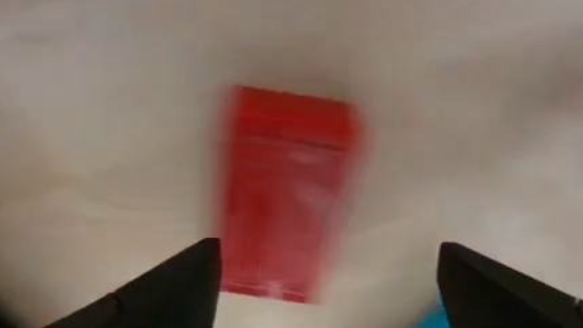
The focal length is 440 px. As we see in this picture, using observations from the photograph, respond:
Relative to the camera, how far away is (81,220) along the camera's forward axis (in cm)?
13.9

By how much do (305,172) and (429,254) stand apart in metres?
0.059

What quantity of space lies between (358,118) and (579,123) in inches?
2.36

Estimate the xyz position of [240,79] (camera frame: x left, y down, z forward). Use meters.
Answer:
(0.013, -0.021, 0.114)

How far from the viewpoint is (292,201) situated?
4.76 inches

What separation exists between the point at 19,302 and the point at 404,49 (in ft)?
0.526

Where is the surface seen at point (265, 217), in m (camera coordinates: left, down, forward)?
(0.007, 0.015, 0.124)

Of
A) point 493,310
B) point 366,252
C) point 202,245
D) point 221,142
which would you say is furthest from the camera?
point 366,252

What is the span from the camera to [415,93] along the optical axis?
115 millimetres

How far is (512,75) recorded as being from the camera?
0.113m

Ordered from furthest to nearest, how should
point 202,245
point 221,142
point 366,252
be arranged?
point 366,252 > point 221,142 > point 202,245

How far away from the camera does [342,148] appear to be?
11.2 centimetres

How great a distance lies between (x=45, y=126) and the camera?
121mm

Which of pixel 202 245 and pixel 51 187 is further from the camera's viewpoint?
pixel 51 187

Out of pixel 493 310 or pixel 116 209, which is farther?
pixel 116 209

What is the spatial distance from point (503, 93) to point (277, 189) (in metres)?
0.064

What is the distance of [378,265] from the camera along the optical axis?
149 millimetres

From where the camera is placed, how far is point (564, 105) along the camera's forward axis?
4.60 inches

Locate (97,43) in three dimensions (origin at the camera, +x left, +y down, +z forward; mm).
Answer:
(48, -30, 109)

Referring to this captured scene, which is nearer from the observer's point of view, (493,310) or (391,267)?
(493,310)

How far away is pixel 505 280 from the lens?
3.18 inches

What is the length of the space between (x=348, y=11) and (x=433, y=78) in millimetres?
28
